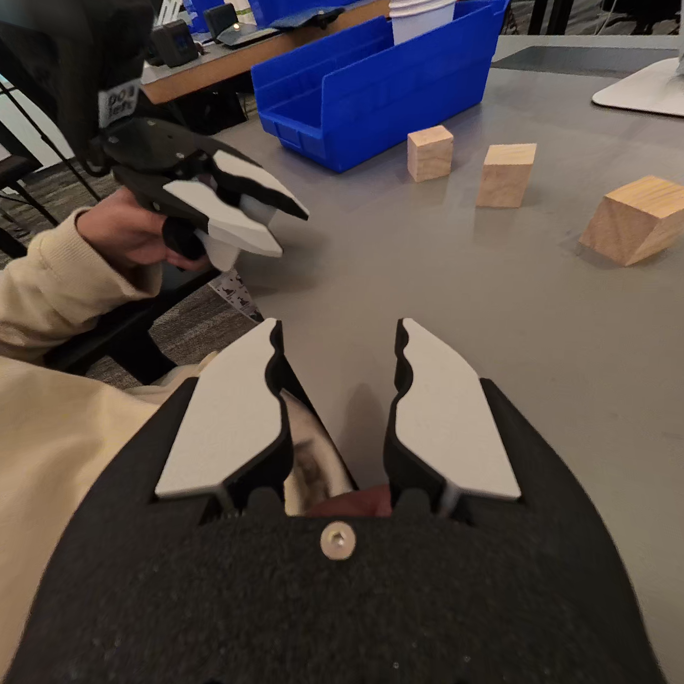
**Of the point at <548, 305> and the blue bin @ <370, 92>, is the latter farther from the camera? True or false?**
true

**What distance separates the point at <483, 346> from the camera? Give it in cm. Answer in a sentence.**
From the viewpoint of this photo, the point at <483, 346> is 19.1 centimeters away.

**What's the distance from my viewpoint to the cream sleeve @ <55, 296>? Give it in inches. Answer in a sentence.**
Seen from the camera, the cream sleeve @ <55, 296> lies at a depth of 10.7 inches.

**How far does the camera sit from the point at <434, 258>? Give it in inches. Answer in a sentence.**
Seen from the camera, the point at <434, 258> lies at a depth of 9.9 inches.

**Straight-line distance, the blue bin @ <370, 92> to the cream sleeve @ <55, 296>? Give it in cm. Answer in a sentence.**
The 3D distance between the blue bin @ <370, 92> and the cream sleeve @ <55, 296> comes to 39.6 centimeters.

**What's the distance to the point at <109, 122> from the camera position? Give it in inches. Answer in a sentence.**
The point at <109, 122> lies at roughly 8.2 inches from the camera.

